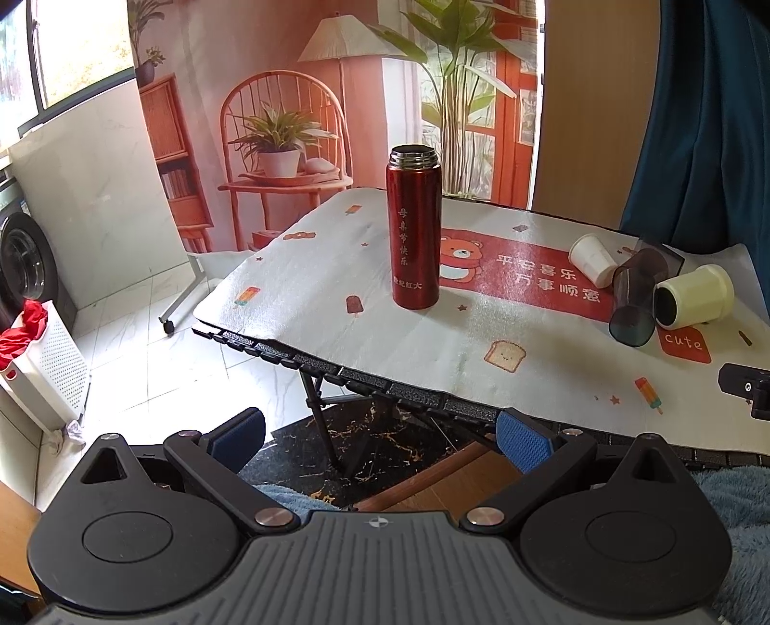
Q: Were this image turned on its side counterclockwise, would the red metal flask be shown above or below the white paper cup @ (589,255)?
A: below
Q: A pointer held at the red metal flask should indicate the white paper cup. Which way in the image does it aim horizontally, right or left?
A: right
